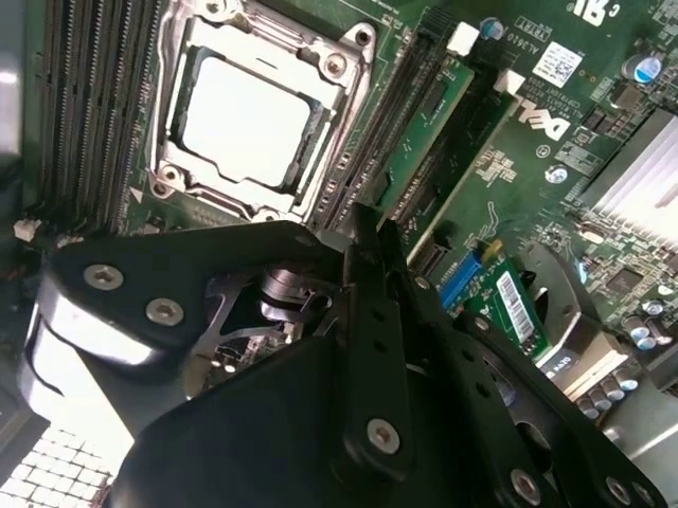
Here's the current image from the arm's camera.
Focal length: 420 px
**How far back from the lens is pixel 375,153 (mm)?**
171

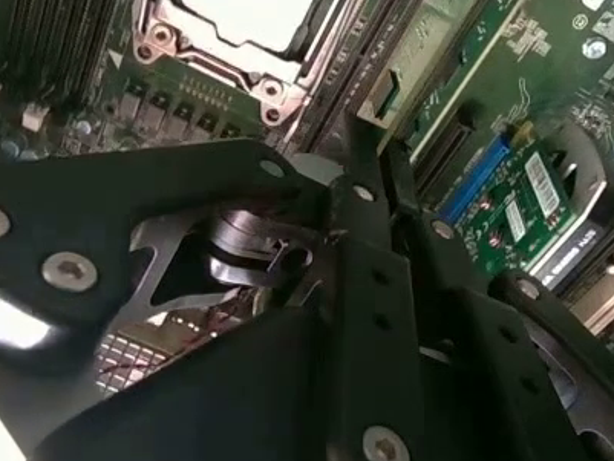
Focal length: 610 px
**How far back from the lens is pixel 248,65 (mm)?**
227

